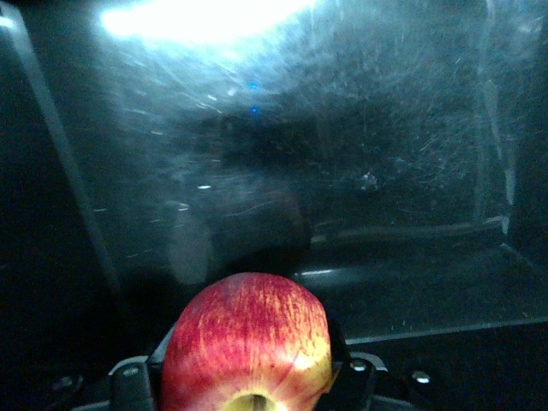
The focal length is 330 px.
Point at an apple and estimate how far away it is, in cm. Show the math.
Pixel: (250, 347)
Opposite edges: (169, 342), (329, 342)
Span in pixels = 329 - 169 = 160 px
Real span ≈ 6.1 cm
Distance from the camera = focal length * real span / span in pixels = 330 * 6.1 / 160 = 12.6 cm
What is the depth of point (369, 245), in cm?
18.2
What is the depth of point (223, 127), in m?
0.154
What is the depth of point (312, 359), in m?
0.121
